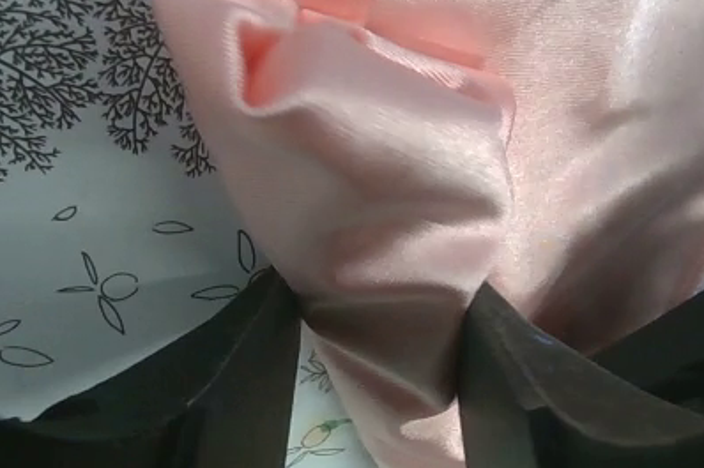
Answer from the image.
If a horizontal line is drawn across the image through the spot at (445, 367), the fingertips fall above it.
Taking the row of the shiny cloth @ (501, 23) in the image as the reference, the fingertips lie below it.
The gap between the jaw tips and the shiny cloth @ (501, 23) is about 6 cm.
